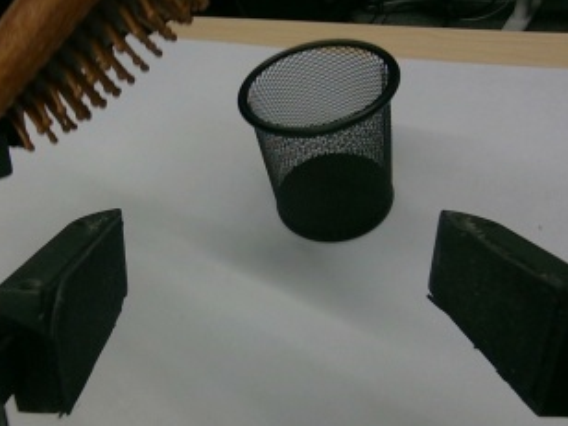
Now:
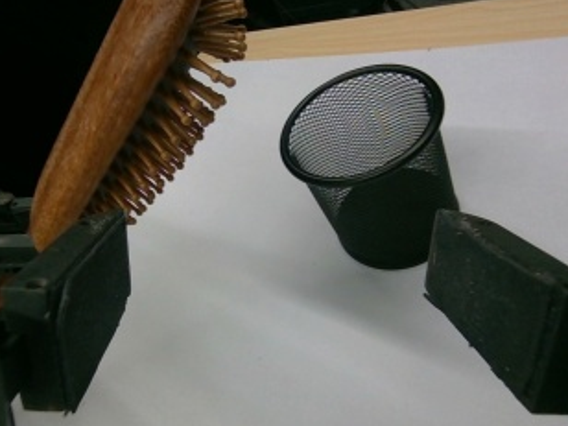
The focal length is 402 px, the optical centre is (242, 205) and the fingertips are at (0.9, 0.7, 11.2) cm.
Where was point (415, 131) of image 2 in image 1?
[368, 100]
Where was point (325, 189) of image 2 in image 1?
[274, 136]
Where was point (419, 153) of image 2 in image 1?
[371, 117]
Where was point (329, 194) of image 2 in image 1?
[278, 143]
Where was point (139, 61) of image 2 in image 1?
out of view
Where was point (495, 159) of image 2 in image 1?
[429, 157]
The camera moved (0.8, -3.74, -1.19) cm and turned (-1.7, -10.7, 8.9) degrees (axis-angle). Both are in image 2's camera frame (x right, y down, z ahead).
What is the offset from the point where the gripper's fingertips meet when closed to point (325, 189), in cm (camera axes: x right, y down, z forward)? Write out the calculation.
In image 1: (274, 136)
Lens distortion: small
Corrected for the turn = (274, 136) rotated by (1.7, 10.7, -8.9) degrees = (339, 111)
Disparity in y = 111 - 189 = -78 px
Pixels from centre = 111 - 205 = -94 px
Depth = (focal length · move down - pixels from centre · move ahead) / disparity = (402 · (-3.74) - (-94) · (-1.19)) / (-78) = (-1503.48 - 111.86) / (-78) = -1615.34 / (-78) = 20.7 cm
Right of the camera = (x - centre x) · depth / focal length = (325 - 242) · 20.7 / 402 = 4.3 cm
Down from the camera = (y - centre y) · depth / focal length = (189 - 205) · 20.7 / 402 = -0.8 cm
Offset = (right, down, depth) - fingertips = (4.3, -0.8, 20.7) - (0.9, 0.7, 11.2) = (3.4, -1.5, 9.5) cm
Between the fingers? no
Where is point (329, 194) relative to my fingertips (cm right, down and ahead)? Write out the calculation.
In image 1: (278, 143)
Lens distortion: small
Corrected for the turn = (278, 143) rotated by (1.7, 10.7, -8.9) degrees = (344, 117)
Disparity in y = 117 - 194 = -77 px
Pixels from centre = 117 - 205 = -88 px
Depth = (focal length · move down - pixels from centre · move ahead) / disparity = (402 · (-3.74) - (-88) · (-1.19)) / (-77) = (-1503.48 - 104.72) / (-77) = -1608.2 / (-77) = 20.9 cm
Right of the camera = (x - centre x) · depth / focal length = (329 - 242) · 20.9 / 402 = 4.5 cm
Down from the camera = (y - centre y) · depth / focal length = (194 - 205) · 20.9 / 402 = -0.6 cm
Offset = (right, down, depth) - fingertips = (4.5, -0.6, 20.9) - (0.9, 0.7, 11.2) = (3.6, -1.3, 9.7) cm
Between the fingers? no
